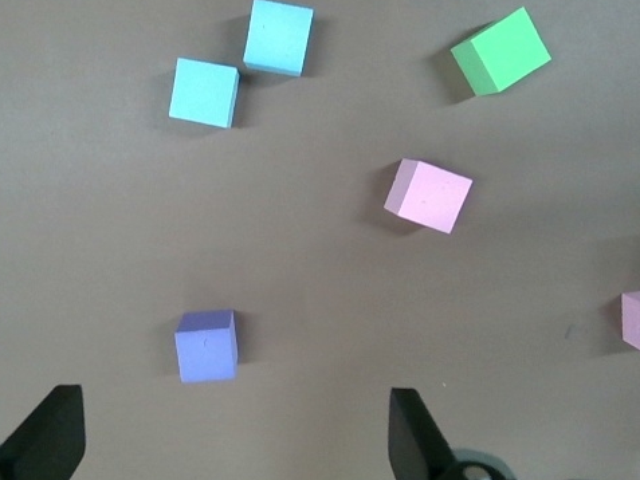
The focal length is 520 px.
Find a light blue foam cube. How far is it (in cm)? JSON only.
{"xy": [205, 342], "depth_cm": 56.8}
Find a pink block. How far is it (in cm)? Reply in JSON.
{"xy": [427, 195], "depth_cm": 53.4}
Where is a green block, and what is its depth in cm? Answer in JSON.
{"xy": [507, 48], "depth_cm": 51.0}
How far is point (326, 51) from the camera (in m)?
0.572
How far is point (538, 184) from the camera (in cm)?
59.6
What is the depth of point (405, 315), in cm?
62.3
